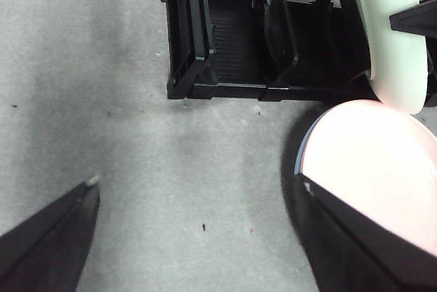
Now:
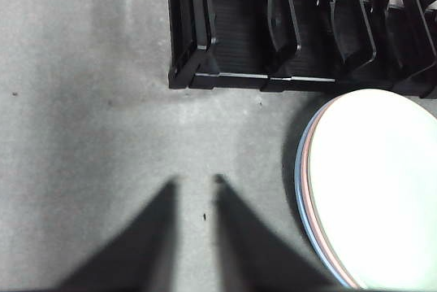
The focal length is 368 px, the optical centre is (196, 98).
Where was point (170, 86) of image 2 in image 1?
[169, 96]
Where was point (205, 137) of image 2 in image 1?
[204, 147]
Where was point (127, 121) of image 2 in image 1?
[127, 132]
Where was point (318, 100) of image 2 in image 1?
[316, 109]
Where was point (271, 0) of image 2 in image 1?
[268, 11]
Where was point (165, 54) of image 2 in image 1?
[163, 65]
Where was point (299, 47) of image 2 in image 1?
[295, 58]
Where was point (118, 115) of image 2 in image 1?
[117, 126]
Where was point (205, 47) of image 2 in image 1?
[203, 58]
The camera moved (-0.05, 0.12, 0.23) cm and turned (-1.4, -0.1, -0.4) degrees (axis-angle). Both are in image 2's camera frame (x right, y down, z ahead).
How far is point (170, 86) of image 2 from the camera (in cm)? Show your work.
Same point in image 1: (169, 96)
Lens distortion: small
Corrected for the turn = (169, 96) rotated by (1.4, 0.1, 0.4) degrees = (170, 87)
Disparity in y = 87 - 86 = 1 px, too small to triangulate
Depth ≈ 33.3 cm
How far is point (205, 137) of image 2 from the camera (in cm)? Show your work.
Same point in image 1: (204, 147)
Lens distortion: small
Corrected for the turn = (204, 147) rotated by (1.4, 0.1, 0.4) degrees = (204, 138)
Disparity in x = 204 - 205 = -1 px, too small to triangulate
Depth ≈ 33.1 cm
